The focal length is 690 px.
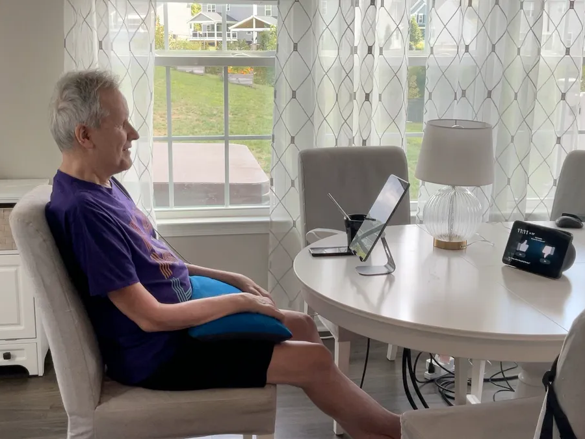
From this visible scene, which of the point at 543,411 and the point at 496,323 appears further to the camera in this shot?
the point at 496,323

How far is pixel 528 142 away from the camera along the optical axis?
3328 millimetres

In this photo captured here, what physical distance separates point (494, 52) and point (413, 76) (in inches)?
15.2

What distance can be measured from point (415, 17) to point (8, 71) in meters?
1.90

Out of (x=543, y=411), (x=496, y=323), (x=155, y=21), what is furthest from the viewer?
(x=155, y=21)

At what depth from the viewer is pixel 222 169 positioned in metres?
3.40

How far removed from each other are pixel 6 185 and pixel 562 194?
239cm

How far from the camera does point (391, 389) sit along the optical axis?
9.45ft

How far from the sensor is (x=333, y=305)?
1.81 m

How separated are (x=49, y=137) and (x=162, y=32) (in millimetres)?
710

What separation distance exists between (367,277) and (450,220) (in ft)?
1.42

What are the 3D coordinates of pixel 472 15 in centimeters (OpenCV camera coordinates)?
(82, -94, 318)

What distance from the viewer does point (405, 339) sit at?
5.54 ft

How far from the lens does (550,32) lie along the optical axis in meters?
3.24

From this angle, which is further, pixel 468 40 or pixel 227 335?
pixel 468 40

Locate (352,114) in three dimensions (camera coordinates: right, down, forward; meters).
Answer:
(0.28, -0.48, 3.17)

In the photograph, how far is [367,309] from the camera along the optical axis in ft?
5.68

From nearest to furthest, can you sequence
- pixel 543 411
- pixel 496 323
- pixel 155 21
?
1. pixel 543 411
2. pixel 496 323
3. pixel 155 21

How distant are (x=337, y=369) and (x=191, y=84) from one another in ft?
5.92

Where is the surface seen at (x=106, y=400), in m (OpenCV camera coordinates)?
(-0.47, 0.46, 1.74)

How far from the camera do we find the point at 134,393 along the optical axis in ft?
5.81

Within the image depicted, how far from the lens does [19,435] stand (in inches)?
98.0

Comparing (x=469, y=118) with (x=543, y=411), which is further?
(x=469, y=118)
